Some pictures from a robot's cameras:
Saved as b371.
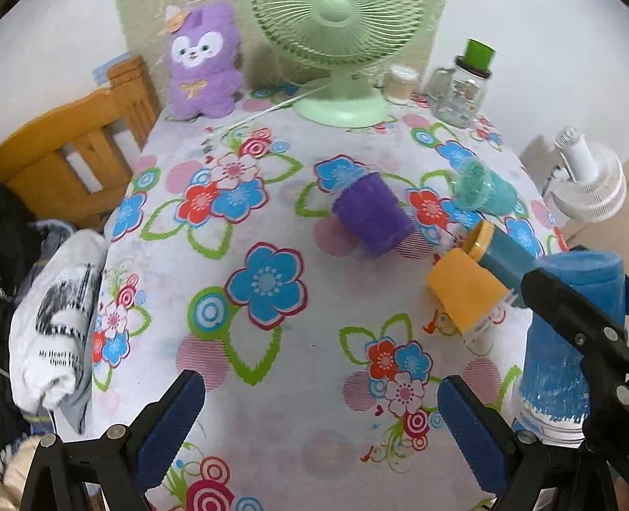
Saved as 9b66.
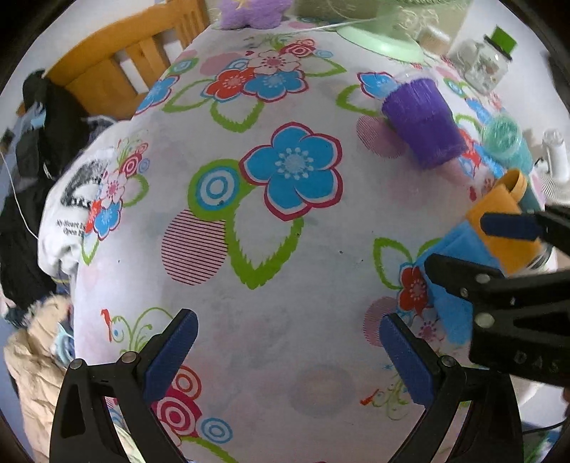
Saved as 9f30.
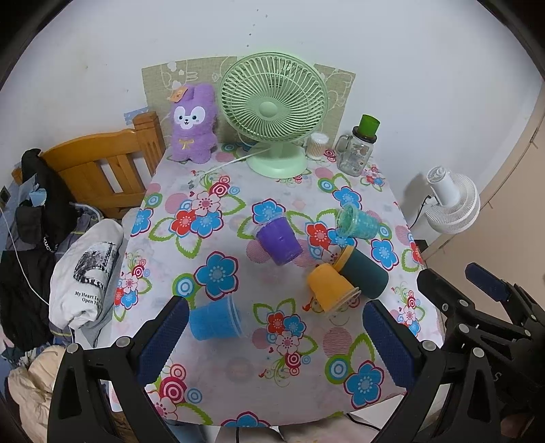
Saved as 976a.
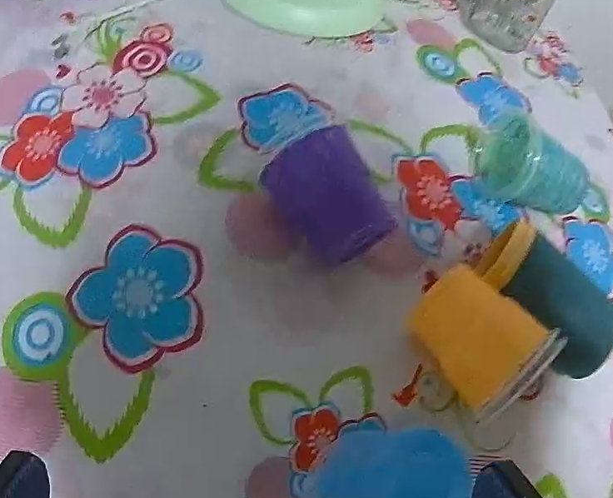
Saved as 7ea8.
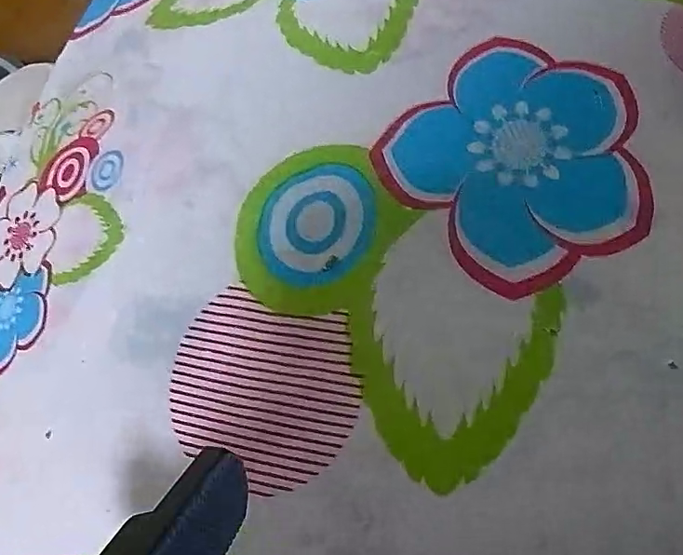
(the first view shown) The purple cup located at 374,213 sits 27.2cm from the camera.
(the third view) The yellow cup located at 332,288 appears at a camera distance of 32.7cm.
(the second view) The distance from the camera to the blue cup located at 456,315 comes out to 10.6cm.
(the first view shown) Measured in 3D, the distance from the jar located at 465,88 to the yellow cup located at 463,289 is 39.7cm.
